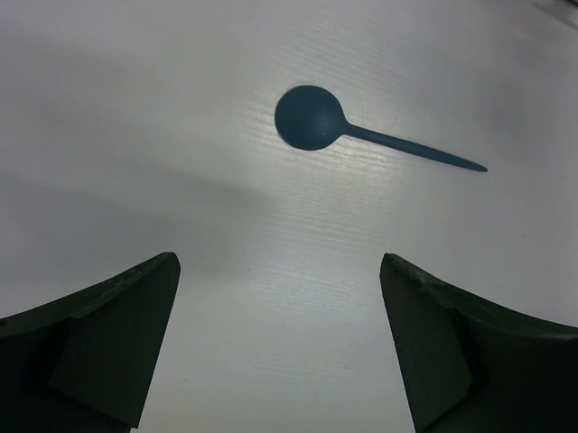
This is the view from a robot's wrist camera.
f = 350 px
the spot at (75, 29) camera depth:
195 mm
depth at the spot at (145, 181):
225 mm
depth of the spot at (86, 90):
204 mm
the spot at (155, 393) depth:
265 mm
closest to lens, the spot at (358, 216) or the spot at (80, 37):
the spot at (80, 37)
